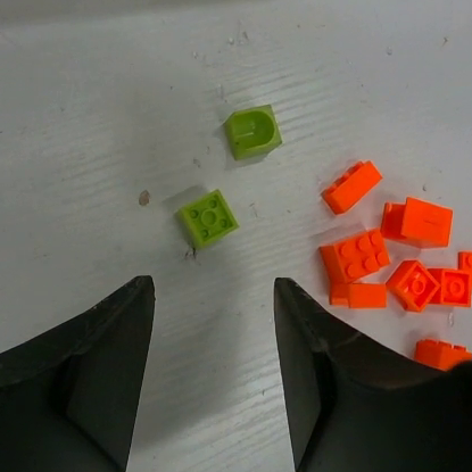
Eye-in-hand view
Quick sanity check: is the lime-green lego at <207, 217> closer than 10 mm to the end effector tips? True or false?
false
